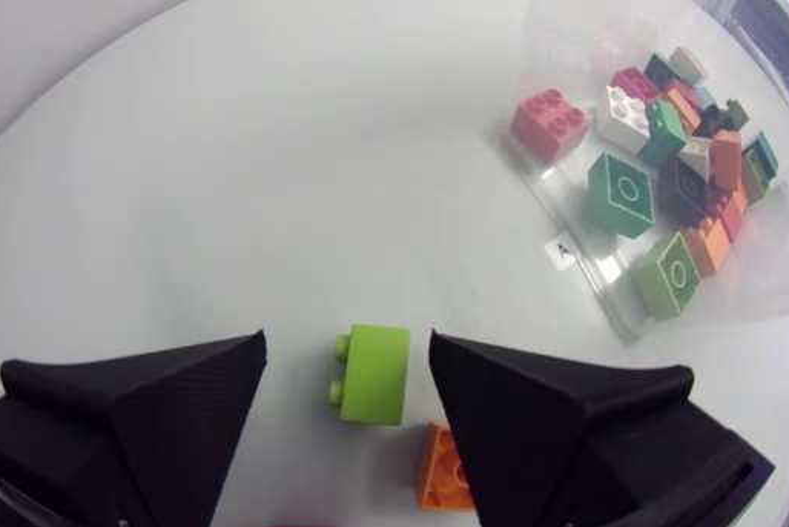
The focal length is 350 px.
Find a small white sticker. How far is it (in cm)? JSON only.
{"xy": [561, 248], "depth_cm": 14.4}
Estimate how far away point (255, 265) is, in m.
0.152
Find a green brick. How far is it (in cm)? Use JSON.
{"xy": [622, 205], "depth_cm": 12.7}
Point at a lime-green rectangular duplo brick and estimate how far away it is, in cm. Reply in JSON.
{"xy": [372, 351], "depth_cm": 10.5}
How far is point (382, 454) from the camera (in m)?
0.119
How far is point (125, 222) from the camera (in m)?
0.166
